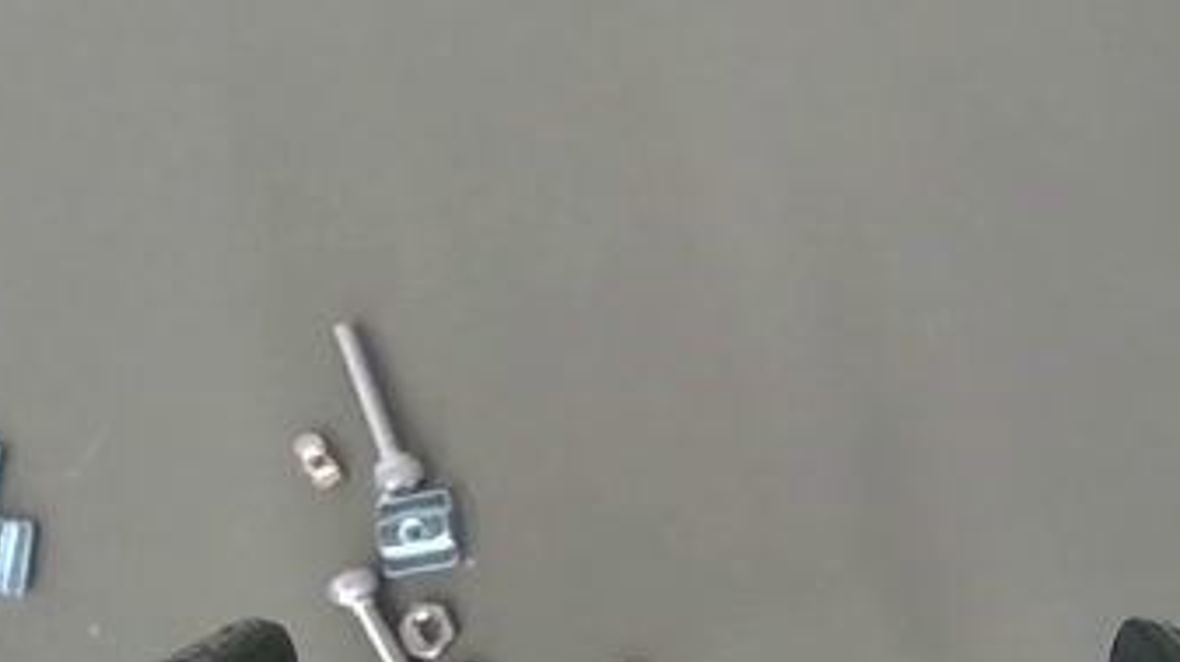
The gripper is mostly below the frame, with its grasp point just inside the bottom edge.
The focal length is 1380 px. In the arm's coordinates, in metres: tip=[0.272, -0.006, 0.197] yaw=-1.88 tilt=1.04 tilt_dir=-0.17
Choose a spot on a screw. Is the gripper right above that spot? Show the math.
Screw: at (355, 590)
Where the gripper would land: (882, 655)
Gap right in the image ≈ -0.134 m
Gap up in the image ≈ 0.017 m
Image right, in the arm's axes = (cos(yaw), sin(yaw)) = (cos(-1.88), sin(-1.88)) = (-0.304, -0.953)
Image up, in the arm's axes = (-sin(yaw), cos(yaw)) = (0.953, -0.304)
Move = gap right * image right + gap up * image up = -0.134 * (-0.304, -0.953) + 0.017 * (0.953, -0.304) = (0.057, 0.123) m
Target = tip + move = (0.272, -0.006) + (0.057, 0.123) = (0.329, 0.117) m
Distance to move = sqrt(0.057^2 + 0.123^2) = 0.136 m
Lined up (within 0.02 m)? 0.136 >= 0.02, so no
